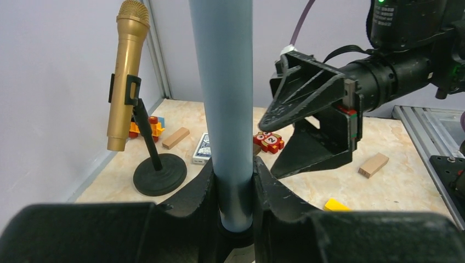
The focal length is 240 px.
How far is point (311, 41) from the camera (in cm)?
63.0
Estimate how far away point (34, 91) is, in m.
0.413
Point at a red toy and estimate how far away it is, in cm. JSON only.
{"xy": [267, 139], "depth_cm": 57.2}
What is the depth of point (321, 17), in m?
0.590
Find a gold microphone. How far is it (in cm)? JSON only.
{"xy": [132, 16], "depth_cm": 34.8}
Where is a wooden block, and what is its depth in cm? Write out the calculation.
Location: (170, 142)
Endpoints: (163, 147), (188, 129)
Apparent size = sqrt((188 - 163)^2 + (147 - 129)^2) = 31 px
Physical size: about 7.9 cm
Depth = focal length * physical size / apparent size = 240 * 7.9 / 31 = 61.2 cm
